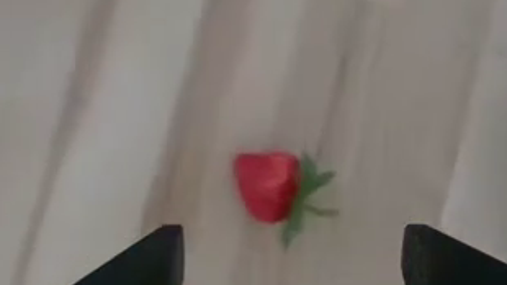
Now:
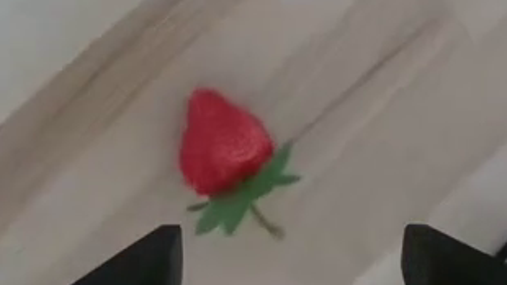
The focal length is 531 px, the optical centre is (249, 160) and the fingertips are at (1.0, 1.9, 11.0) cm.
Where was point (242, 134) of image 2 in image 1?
[271, 166]
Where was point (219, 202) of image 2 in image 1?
[289, 219]
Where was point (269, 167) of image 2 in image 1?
[305, 176]
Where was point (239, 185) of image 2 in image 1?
[294, 200]
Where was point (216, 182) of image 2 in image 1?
[276, 207]
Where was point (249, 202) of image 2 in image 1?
[305, 205]
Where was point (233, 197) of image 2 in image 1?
[294, 210]
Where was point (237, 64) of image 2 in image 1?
[249, 124]
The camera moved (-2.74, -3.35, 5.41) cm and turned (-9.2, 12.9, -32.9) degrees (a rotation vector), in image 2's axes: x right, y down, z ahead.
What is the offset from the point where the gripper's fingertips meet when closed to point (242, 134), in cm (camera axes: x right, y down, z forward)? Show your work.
In image 1: (271, 166)
Lens distortion: small
Without the rotation = (271, 166) rotated by (9.2, -12.9, 32.9) degrees = (174, 61)
Parallax in y = 61 − 134 = -73 px
Pixels from centre = 61 − 160 = -99 px
Depth = (focal length × move down − pixels from centre × move ahead) ÷ parallax = (531 × (-3.35) − (-99) × 5.41) ÷ (-73) = (-1778.85 − (-535.59)) ÷ (-73) = -1243.26 ÷ (-73) = 17.0 cm
Right of the camera = (x − centre x) × depth ÷ focal length = (242 − 249) × 17.0 ÷ 531 = -0.2 cm
Down from the camera = (y − centre y) × depth ÷ focal length = (134 − 160) × 17.0 ÷ 531 = -0.8 cm
From the fingertips = (right, down, depth) − fingertips = (-0.2, -0.8, 17.0) − (1.0, 1.9, 11.0) = (-1.2, -2.7, 6.0) cm
Between the fingers? no
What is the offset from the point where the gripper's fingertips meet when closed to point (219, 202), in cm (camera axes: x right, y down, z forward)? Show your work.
In image 1: (289, 219)
Lens distortion: small
Without the rotation = (289, 219) rotated by (9.2, -12.9, 32.9) degrees = (160, 116)
Parallax in y = 116 − 202 = -86 px
Pixels from centre = 116 − 160 = -44 px
Depth = (focal length × move down − pixels from centre × move ahead) ÷ parallax = (531 × (-3.35) − (-44) × 5.41) ÷ (-86) = (-1778.85 − (-238.04)) ÷ (-86) = -1540.81 ÷ (-86) = 17.9 cm
Right of the camera = (x − centre x) × depth ÷ focal length = (219 − 249) × 17.9 ÷ 531 = -1.0 cm
Down from the camera = (y − centre y) × depth ÷ focal length = (202 − 160) × 17.9 ÷ 531 = 1.4 cm
From the fingertips = (right, down, depth) − fingertips = (-1.0, 1.4, 17.9) − (1.0, 1.9, 11.0) = (-2.0, -0.5, 6.9) cm
Between the fingers? no
